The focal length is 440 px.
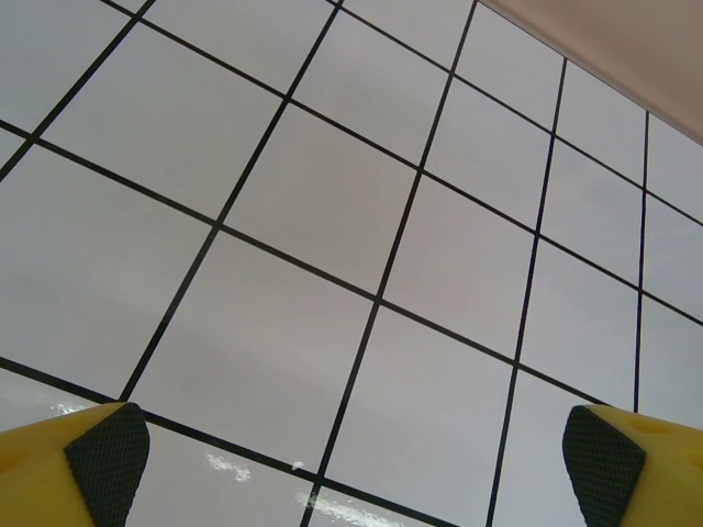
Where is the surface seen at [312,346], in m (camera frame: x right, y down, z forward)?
(-0.020, 0.043, 0.232)

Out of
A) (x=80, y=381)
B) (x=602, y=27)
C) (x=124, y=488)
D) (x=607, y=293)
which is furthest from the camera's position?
(x=602, y=27)

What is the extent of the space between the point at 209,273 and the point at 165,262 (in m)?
0.022

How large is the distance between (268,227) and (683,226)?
364 millimetres

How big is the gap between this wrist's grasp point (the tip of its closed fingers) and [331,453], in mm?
139

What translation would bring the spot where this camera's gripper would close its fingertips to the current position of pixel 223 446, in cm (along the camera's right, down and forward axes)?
(-6.1, 5.0, 10.9)

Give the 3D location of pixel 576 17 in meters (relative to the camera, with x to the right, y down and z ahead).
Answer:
(0.206, -0.226, 0.390)

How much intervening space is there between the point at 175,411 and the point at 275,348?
0.055 meters

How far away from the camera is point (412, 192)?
288 mm

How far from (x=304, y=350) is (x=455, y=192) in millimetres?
153

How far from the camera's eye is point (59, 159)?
219 millimetres

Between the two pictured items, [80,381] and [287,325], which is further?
[287,325]

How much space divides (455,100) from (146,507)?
320 mm

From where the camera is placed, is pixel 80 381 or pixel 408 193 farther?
pixel 408 193

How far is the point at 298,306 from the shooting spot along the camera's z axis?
0.777 ft

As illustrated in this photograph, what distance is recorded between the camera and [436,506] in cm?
22.7

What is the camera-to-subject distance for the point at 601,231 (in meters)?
0.339

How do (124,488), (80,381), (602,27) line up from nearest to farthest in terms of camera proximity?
(124,488)
(80,381)
(602,27)

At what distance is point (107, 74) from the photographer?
9.53 inches

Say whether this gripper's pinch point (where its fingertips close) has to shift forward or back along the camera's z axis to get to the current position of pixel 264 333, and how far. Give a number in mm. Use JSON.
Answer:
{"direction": "forward", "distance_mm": 132}

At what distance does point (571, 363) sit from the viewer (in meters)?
0.288

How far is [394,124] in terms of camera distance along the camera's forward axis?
0.302 m

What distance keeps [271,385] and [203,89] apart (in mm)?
178

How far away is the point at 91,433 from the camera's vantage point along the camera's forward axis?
0.252 ft

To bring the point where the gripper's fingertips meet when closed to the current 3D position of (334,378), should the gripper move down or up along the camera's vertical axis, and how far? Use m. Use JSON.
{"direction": "down", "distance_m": 0.025}

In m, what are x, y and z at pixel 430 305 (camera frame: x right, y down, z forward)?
(0.049, 0.024, 0.265)

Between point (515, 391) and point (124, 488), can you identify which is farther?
point (515, 391)
